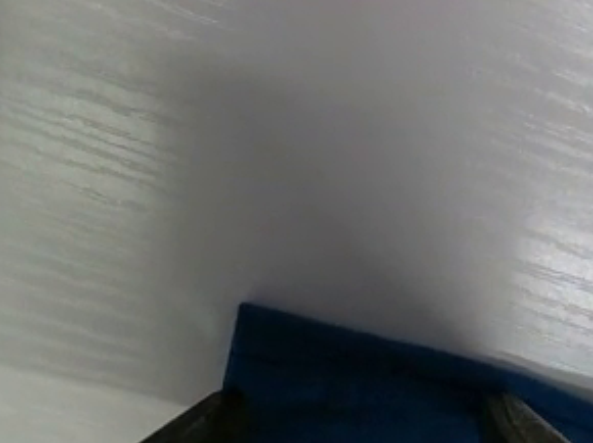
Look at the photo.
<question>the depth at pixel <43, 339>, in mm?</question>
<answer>around 149 mm</answer>
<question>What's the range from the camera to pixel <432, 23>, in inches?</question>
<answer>around 4.7 in</answer>
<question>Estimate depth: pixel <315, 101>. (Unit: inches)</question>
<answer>around 5.0 in</answer>
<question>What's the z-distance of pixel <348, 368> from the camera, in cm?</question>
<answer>around 14.6 cm</answer>
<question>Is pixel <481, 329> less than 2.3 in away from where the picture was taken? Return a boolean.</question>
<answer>false</answer>
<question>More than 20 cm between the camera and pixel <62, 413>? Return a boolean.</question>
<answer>false</answer>
